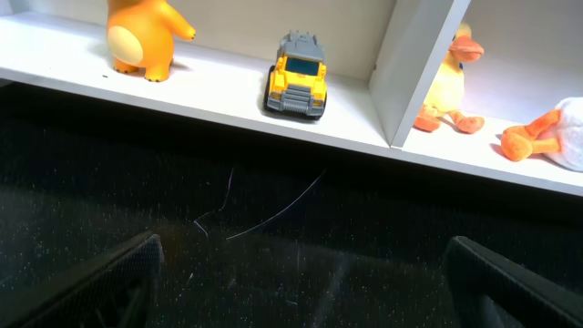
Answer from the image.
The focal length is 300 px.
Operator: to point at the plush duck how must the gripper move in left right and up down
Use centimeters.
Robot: right 17.2 centimetres, up 0.4 centimetres
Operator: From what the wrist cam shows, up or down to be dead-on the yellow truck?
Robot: up
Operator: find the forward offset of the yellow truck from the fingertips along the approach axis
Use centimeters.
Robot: about 23.2 centimetres
